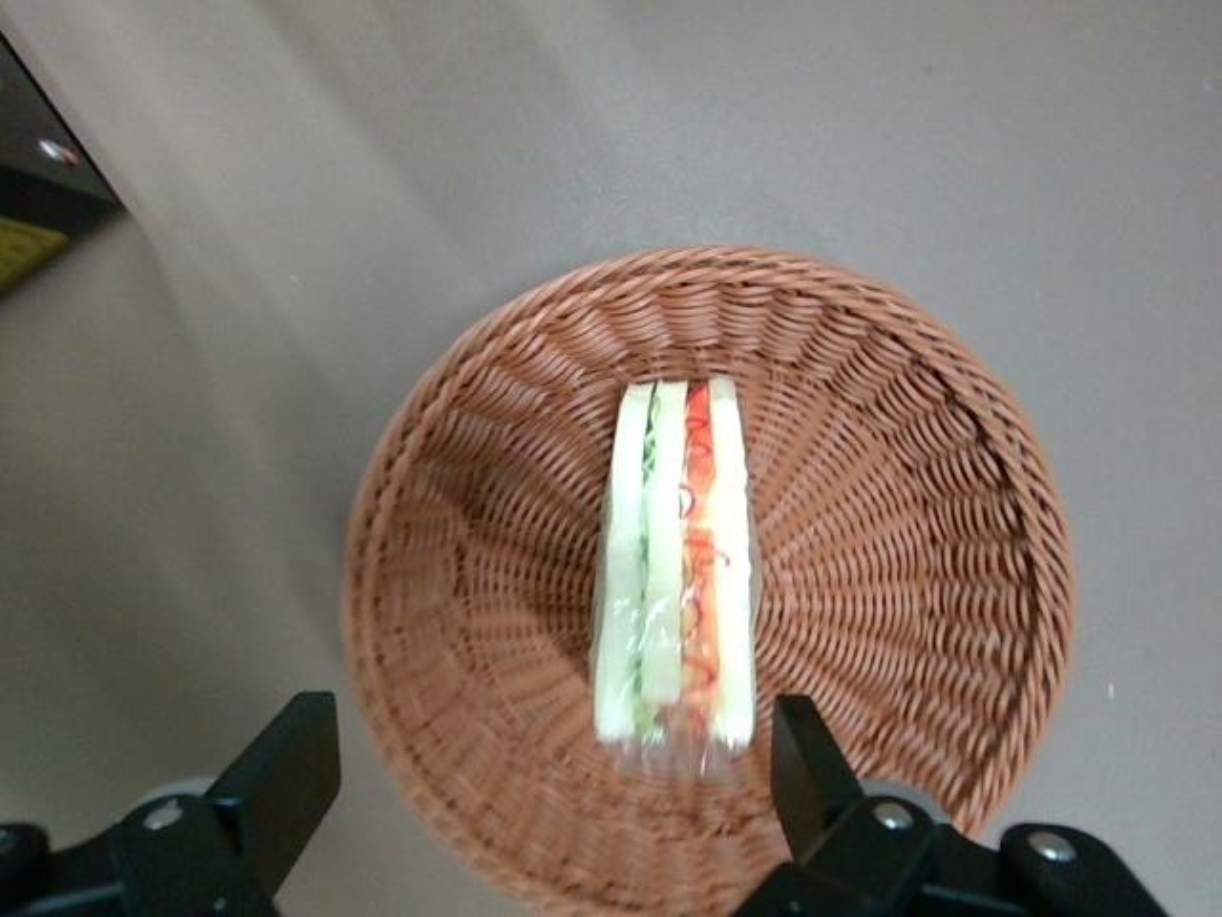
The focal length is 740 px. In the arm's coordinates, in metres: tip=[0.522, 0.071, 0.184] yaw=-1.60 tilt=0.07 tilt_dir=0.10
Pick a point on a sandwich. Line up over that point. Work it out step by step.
Sandwich: pixel (673, 562)
Going straight down, the gripper lands at: (590, 548)
Gap right in the image ≈ 0.031 m
Gap up in the image ≈ 0.010 m
Image right, in the arm's axes = (cos(yaw), sin(yaw)) = (cos(-1.60), sin(-1.60)) = (-0.029, -1.000)
Image up, in the arm's axes = (-sin(yaw), cos(yaw)) = (1.000, -0.029)
Move = gap right * image right + gap up * image up = 0.031 * (-0.029, -1.000) + 0.010 * (1.000, -0.029) = (0.009, -0.031) m
Target = tip + move = (0.522, 0.071) + (0.009, -0.031) = (0.531, 0.040) m
Distance to move = sqrt(0.009^2 + (-0.031)^2) = 0.032 m
Lined up already (within 0.02 m)? 0.032 >= 0.02, so no
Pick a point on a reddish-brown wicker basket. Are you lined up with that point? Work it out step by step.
Reddish-brown wicker basket: pixel (917, 554)
Going straight down, the gripper lands at: (590, 548)
Gap right in the image ≈ 0.147 m
Gap up in the image ≈ -0.006 m
Image right, in the arm's axes = (cos(yaw), sin(yaw)) = (cos(-1.60), sin(-1.60)) = (-0.029, -1.000)
Image up, in the arm's axes = (-sin(yaw), cos(yaw)) = (1.000, -0.029)
Move = gap right * image right + gap up * image up = 0.147 * (-0.029, -1.000) + (-0.006) * (1.000, -0.029) = (-0.010, -0.147) m
Target = tip + move = (0.522, 0.071) + (-0.010, -0.147) = (0.512, -0.076) m
Distance to move = sqrt((-0.010)^2 + (-0.147)^2) = 0.147 m
Lined up (within 0.02 m)? 0.147 >= 0.02, so no
